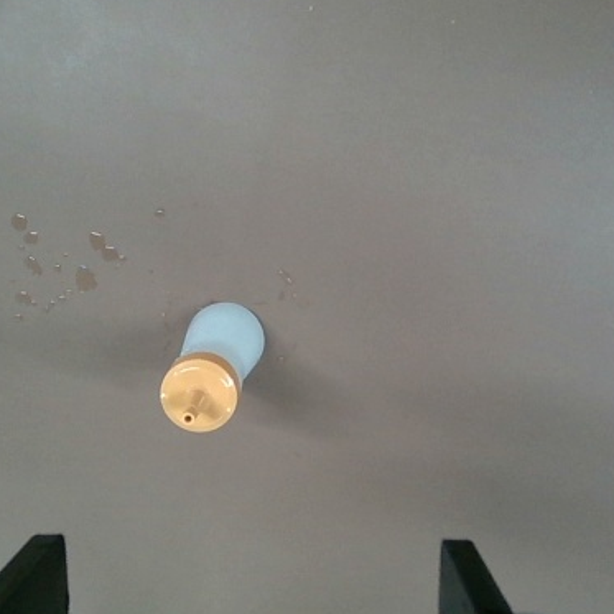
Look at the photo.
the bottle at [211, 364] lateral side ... Left
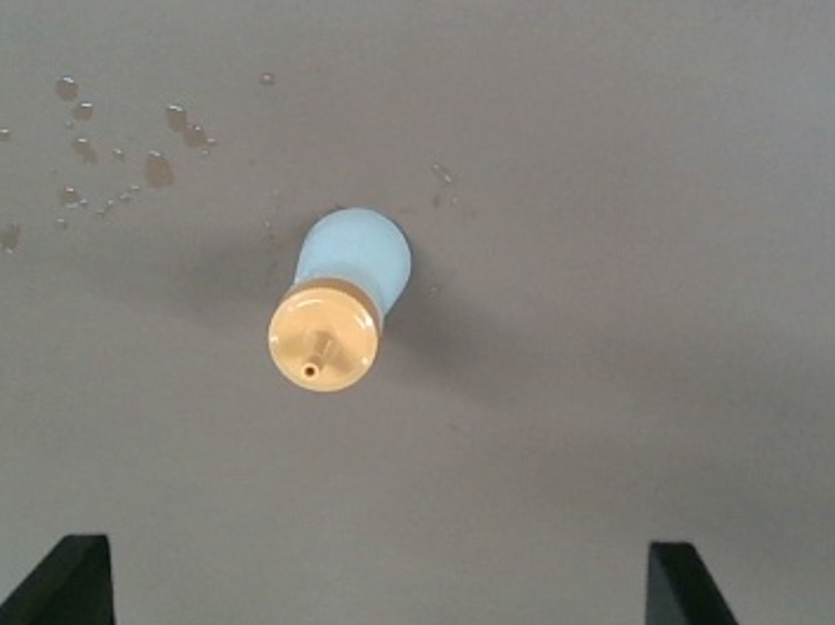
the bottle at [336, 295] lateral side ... Left
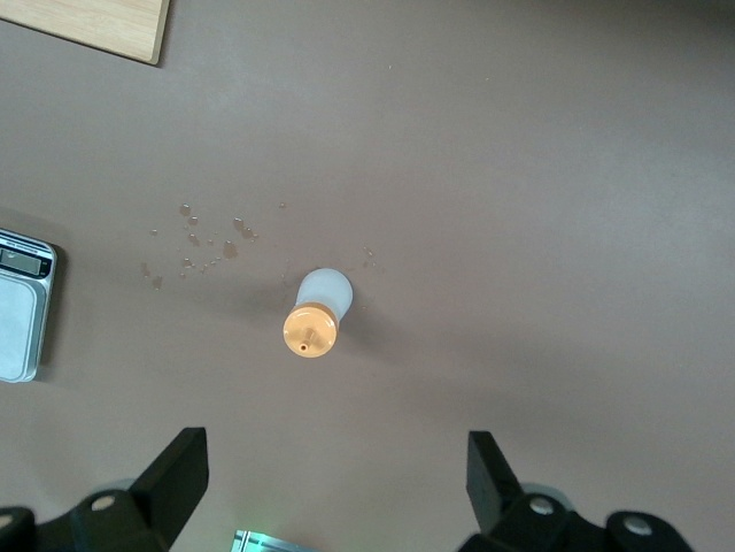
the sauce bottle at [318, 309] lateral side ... Left
